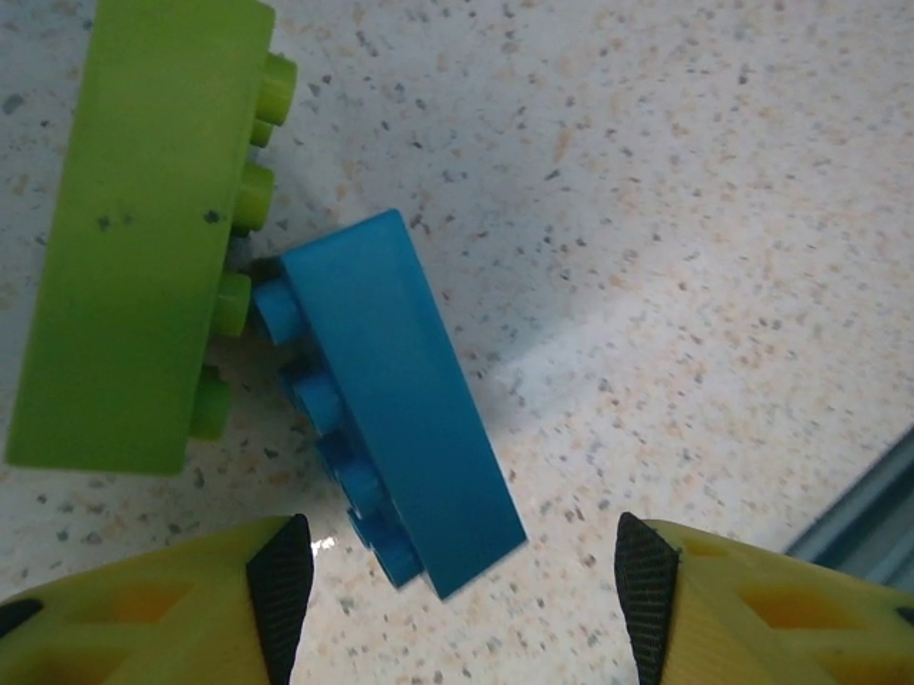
end effector to the blue brick at (393, 393) axial	5 mm
sideways alignment to the longer green brick at (143, 243)	40 mm left
left or right the blue brick at (393, 393)	left
